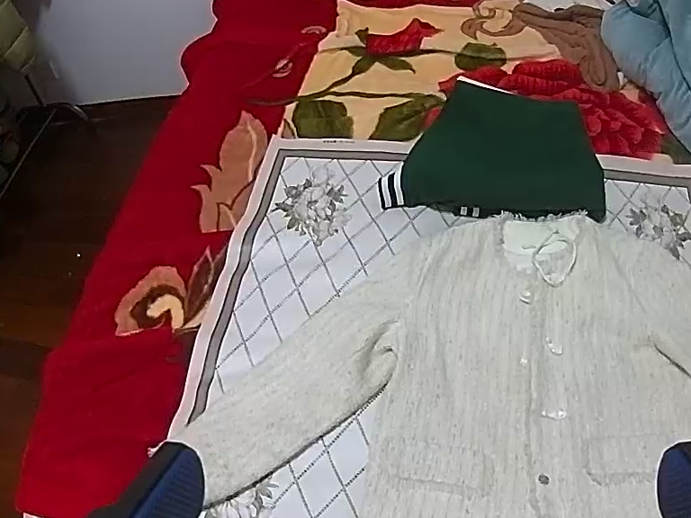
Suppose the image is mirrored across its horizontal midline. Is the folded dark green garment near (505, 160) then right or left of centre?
Right.
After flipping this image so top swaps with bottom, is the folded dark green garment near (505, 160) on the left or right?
Right.
